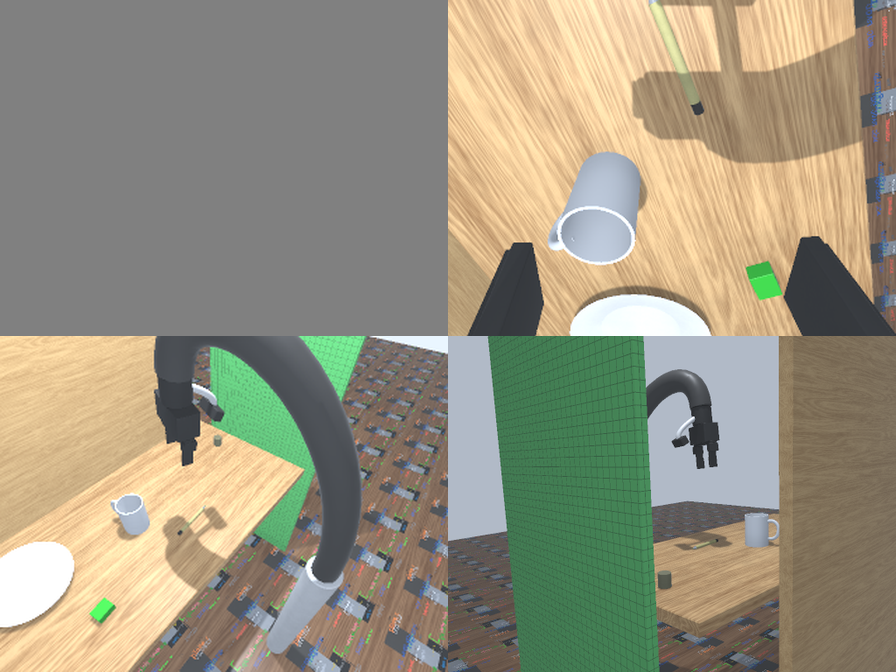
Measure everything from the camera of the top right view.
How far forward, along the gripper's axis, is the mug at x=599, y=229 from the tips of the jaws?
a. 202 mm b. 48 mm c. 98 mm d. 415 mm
a. 202 mm
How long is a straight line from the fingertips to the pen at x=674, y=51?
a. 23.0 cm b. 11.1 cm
a. 23.0 cm
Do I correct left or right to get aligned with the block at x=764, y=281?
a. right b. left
a. right
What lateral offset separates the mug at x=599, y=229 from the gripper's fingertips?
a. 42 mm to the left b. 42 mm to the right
a. 42 mm to the left
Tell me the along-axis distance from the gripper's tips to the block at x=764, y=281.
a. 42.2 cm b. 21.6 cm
b. 21.6 cm
